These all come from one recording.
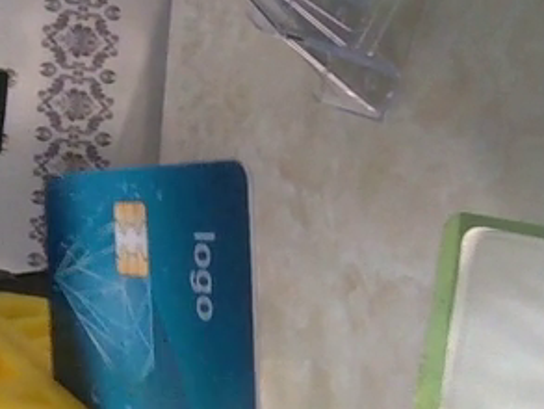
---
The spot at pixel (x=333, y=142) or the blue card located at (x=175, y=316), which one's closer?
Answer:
The blue card located at (x=175, y=316), by the look of it.
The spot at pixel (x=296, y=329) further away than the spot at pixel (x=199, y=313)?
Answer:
yes
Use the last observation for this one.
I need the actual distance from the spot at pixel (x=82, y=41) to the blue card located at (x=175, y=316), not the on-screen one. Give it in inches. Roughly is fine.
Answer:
Roughly 24 inches.
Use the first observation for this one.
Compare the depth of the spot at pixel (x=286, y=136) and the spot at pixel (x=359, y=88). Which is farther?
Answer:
The spot at pixel (x=286, y=136) is more distant.
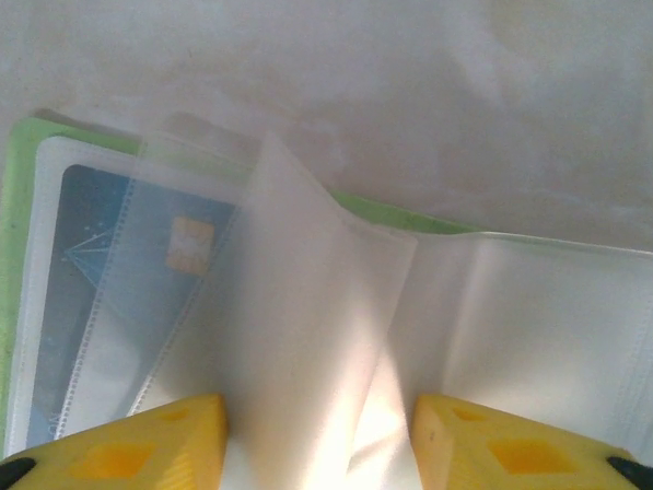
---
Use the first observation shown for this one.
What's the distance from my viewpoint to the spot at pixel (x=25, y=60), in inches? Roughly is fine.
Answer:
Around 26 inches.
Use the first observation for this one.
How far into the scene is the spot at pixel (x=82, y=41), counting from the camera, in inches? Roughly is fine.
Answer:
The camera is 27 inches from the spot at pixel (x=82, y=41).
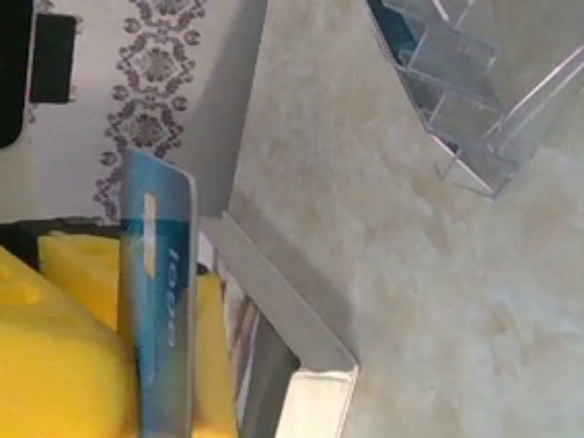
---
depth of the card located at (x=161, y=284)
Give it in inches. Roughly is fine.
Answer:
That's 4 inches.
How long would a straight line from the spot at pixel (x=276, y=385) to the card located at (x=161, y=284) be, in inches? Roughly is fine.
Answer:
Roughly 14 inches in a straight line.
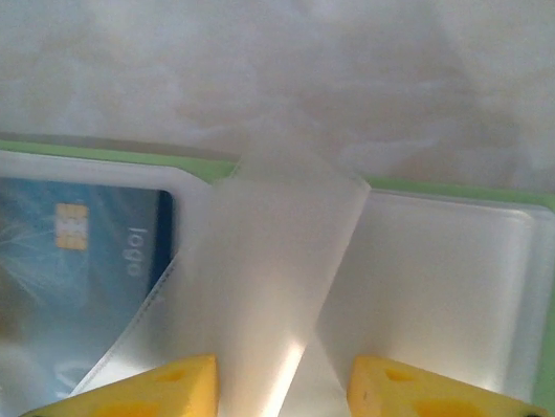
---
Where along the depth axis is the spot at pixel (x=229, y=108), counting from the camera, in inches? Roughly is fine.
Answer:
Looks like 4 inches.
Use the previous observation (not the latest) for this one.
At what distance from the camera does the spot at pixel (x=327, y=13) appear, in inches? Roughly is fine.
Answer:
That's 22 inches.
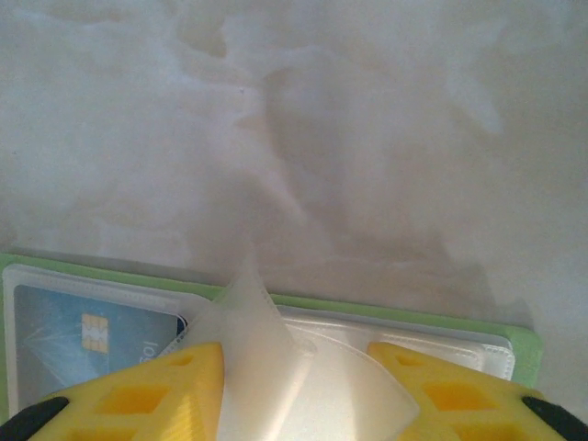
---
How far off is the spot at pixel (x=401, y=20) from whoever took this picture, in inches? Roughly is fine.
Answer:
That's 3 inches.
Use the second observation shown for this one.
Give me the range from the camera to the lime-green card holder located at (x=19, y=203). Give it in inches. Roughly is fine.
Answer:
4 inches from the camera.
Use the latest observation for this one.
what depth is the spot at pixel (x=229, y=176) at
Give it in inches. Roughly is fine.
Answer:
That's 4 inches.
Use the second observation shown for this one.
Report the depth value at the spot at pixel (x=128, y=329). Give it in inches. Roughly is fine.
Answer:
Maybe 4 inches.
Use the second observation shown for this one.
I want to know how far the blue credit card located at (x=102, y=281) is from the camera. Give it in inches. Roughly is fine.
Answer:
About 4 inches.
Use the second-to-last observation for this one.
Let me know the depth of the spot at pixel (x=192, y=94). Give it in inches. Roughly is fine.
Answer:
It's 4 inches away.
